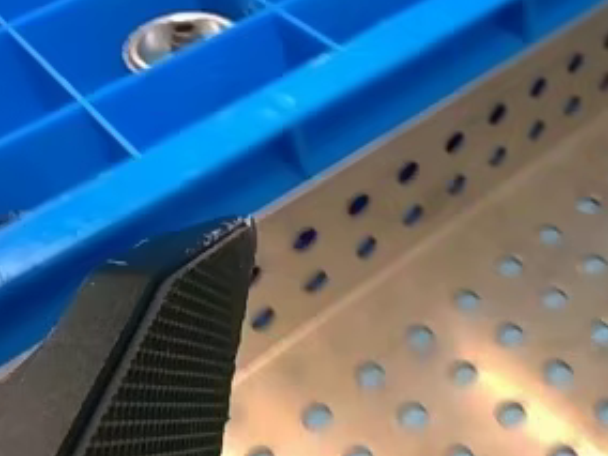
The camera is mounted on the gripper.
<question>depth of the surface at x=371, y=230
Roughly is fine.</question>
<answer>9 inches.</answer>
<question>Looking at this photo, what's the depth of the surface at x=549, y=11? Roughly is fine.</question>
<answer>9 inches.</answer>
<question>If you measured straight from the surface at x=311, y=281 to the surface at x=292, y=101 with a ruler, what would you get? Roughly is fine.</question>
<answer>2 inches.</answer>
